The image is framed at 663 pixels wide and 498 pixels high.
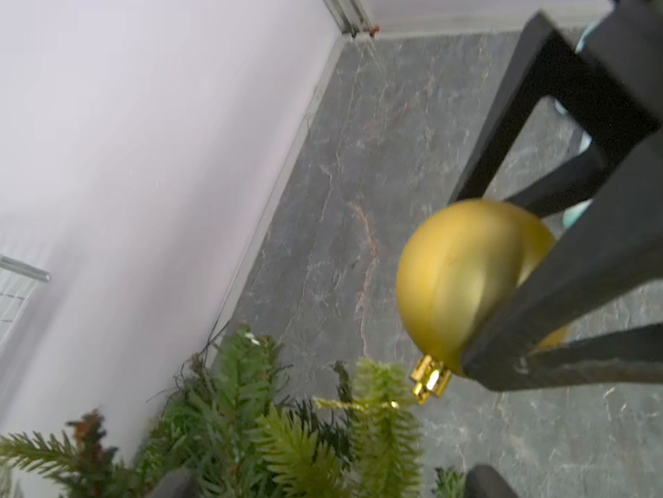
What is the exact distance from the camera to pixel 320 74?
0.650 m

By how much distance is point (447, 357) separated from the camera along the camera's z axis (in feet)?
0.442

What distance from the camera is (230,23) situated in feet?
1.665

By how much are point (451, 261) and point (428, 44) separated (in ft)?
1.581

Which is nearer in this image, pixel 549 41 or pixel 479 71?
pixel 549 41

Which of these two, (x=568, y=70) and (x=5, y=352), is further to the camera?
(x=5, y=352)

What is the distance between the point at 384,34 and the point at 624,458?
49.7 centimetres

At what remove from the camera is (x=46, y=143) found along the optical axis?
37.9cm

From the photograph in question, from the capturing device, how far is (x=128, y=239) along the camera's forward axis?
1.510 ft

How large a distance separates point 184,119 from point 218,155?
6.0 centimetres

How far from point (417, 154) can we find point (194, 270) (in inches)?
11.17

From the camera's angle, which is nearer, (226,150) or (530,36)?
(530,36)

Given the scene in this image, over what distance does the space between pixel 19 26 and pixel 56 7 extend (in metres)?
0.034

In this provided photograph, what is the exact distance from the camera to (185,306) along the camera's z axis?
53.3 centimetres

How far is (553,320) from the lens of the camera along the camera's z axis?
10.3 cm

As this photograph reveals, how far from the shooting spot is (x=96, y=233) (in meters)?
0.431

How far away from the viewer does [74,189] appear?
0.406 metres

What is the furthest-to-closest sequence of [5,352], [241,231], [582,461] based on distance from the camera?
1. [241,231]
2. [5,352]
3. [582,461]

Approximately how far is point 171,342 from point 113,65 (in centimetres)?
28.4

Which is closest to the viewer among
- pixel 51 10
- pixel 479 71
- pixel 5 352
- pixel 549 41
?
pixel 549 41

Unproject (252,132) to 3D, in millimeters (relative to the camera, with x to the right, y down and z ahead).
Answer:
(-100, -137, 567)

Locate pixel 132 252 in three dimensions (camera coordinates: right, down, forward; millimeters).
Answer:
(-206, 3, 465)

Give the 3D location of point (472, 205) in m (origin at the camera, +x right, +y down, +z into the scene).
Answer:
(0.044, -0.013, 0.143)
